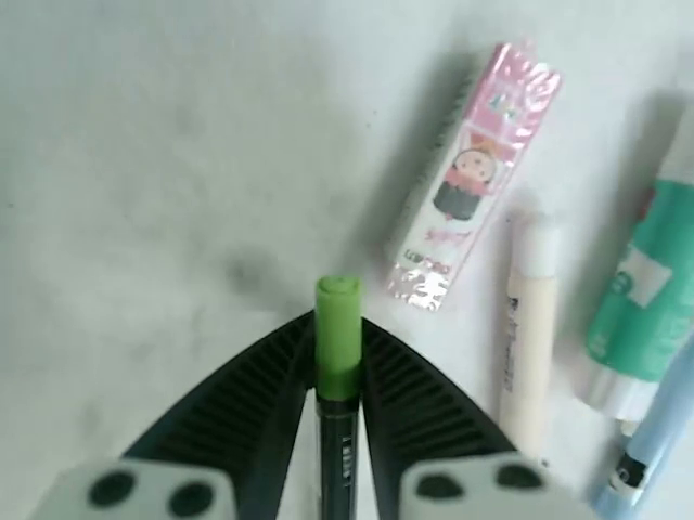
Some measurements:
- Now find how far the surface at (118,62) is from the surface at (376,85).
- 59 millimeters
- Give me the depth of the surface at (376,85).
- 116 millimeters
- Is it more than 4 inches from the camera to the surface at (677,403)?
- yes
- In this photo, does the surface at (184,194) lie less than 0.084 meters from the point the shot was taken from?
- no
